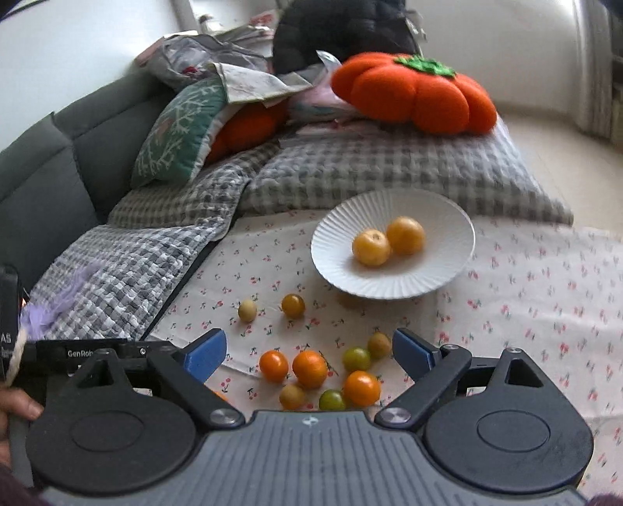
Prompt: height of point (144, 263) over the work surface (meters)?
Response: Around 0.06 metres

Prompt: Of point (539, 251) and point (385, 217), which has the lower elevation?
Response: Point (539, 251)

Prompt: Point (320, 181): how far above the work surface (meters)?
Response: Around 0.05 metres

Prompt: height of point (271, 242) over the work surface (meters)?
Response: Around 0.00 metres

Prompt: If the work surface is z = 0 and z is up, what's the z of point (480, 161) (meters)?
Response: Around 0.06 metres

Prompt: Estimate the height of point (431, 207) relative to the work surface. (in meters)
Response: Around 0.04 metres

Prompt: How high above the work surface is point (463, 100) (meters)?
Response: Around 0.14 metres

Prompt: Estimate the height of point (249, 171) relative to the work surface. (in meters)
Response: Around 0.05 metres

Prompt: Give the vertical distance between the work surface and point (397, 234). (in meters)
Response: Around 0.04 metres

